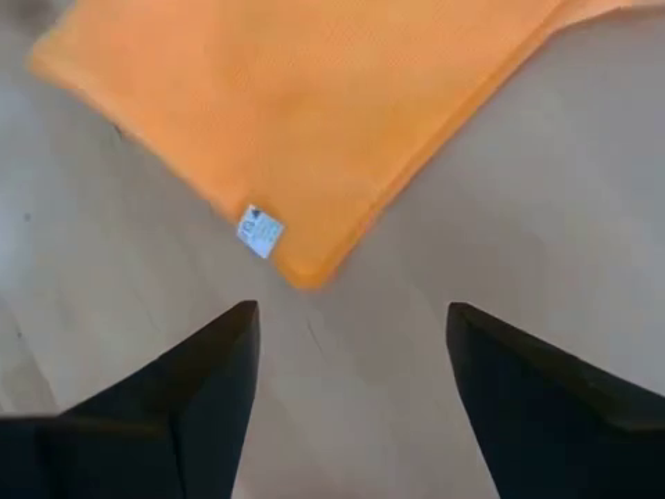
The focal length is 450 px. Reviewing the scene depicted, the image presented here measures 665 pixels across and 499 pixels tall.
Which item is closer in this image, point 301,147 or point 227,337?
point 227,337

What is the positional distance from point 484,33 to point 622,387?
17.1 cm

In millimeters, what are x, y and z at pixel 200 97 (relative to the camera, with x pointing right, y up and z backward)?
(-70, 80, -237)

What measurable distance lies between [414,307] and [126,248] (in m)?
0.167

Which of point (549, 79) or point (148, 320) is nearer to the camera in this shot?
point (549, 79)

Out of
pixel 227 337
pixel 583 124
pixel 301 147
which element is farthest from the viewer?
pixel 301 147

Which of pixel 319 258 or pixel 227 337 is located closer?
pixel 227 337

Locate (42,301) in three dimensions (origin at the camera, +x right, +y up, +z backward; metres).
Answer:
(-0.185, -0.033, -0.281)

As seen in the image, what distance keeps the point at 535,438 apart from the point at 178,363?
61mm

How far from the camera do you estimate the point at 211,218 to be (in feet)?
0.786

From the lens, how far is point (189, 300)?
248 mm

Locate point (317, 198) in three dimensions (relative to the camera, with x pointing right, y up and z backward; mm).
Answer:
(-7, 25, -221)

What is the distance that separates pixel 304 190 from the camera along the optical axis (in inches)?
8.77

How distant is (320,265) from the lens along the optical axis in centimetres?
22.2

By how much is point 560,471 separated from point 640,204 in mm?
150

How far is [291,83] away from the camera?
0.221 metres

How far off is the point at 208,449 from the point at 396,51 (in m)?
0.187

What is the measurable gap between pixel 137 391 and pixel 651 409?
2.72 inches

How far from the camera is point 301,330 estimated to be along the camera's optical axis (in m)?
0.229

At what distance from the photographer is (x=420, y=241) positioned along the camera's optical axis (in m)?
0.208

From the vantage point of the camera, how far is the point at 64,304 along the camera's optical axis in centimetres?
27.6

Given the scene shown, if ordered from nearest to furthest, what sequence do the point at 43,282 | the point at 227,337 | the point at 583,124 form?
the point at 227,337, the point at 583,124, the point at 43,282

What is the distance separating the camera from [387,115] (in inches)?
8.17
